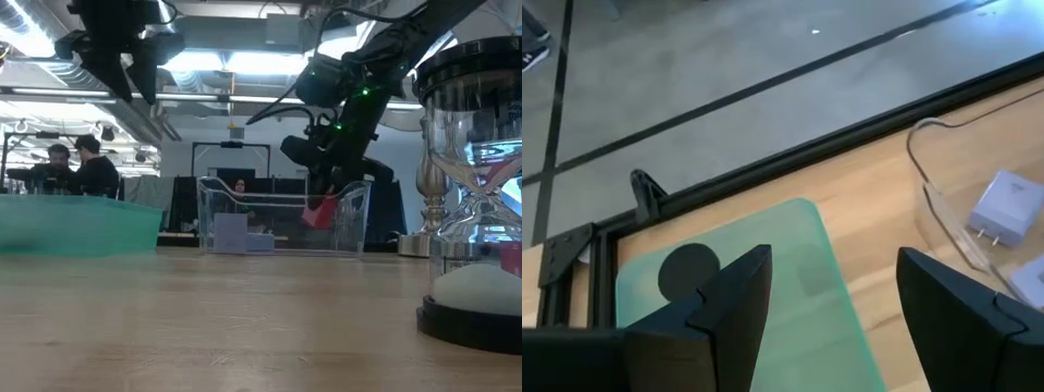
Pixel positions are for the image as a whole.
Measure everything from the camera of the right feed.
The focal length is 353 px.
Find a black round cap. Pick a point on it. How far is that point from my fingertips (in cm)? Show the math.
Where the fingertips would meet: at (833, 260), depth ≈ 11.0 cm
Black round cap: at (689, 270), depth ≈ 25.6 cm
Forward = object depth − fingertip depth = 25.6 − 11.0 = 14.6 cm
Right of the fingertips ≈ -9.0 cm
Down from the fingertips ≈ 3.3 cm
Straight-line distance = √(forward² + right² + down²) = √(14.6² + (-9.0)² + 3.3²) = 17.5 cm
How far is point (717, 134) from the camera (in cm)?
169.9
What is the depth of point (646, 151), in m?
1.73
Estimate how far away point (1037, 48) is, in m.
1.59
